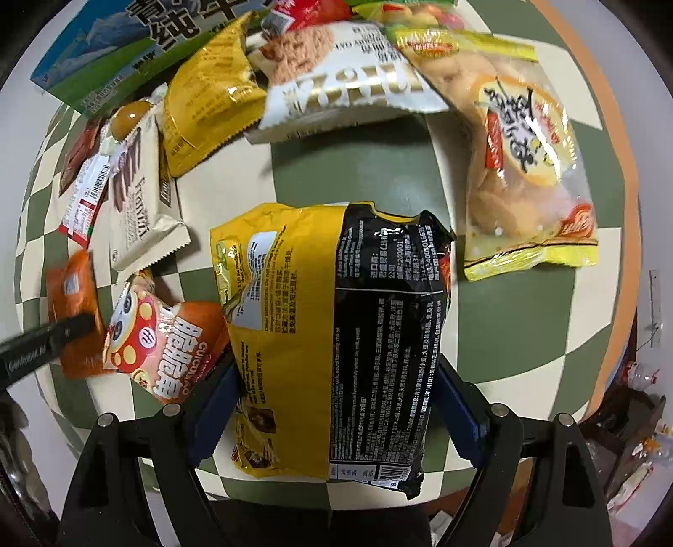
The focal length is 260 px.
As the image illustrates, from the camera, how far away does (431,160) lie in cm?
12.6

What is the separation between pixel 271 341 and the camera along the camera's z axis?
8.8cm

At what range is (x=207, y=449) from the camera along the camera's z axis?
64mm

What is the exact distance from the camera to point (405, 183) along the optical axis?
12.8 centimetres

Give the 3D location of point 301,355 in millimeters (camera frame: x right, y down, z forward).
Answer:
(-11, 24, 88)

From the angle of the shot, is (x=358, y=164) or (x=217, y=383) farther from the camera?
(x=358, y=164)

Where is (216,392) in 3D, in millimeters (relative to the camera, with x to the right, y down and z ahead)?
(-40, 38, 79)

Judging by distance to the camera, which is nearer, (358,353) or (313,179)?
(358,353)

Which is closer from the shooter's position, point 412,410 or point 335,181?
point 412,410

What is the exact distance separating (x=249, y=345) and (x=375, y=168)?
10.9 centimetres

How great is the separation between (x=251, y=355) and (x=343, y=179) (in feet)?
0.328

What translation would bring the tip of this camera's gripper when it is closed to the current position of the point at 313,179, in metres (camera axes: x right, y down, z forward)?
(-0.012, -0.095, 0.006)

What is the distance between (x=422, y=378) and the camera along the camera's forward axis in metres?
0.082

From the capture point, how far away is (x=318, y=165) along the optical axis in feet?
0.441

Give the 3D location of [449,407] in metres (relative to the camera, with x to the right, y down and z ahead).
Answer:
(0.042, 0.044, 0.079)

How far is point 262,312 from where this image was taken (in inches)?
3.47

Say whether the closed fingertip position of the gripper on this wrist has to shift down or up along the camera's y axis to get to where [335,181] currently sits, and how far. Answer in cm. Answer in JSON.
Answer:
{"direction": "up", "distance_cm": 9.3}

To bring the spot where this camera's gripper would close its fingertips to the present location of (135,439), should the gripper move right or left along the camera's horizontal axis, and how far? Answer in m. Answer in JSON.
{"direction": "left", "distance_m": 0.061}

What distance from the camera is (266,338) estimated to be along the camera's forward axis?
0.088 metres

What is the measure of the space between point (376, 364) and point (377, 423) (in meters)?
0.027

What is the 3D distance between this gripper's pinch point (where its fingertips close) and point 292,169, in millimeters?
105

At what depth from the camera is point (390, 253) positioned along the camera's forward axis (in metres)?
0.082

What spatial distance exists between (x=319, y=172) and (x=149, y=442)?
0.470 ft

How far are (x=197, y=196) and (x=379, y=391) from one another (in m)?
0.156

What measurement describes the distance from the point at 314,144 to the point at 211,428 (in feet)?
0.483
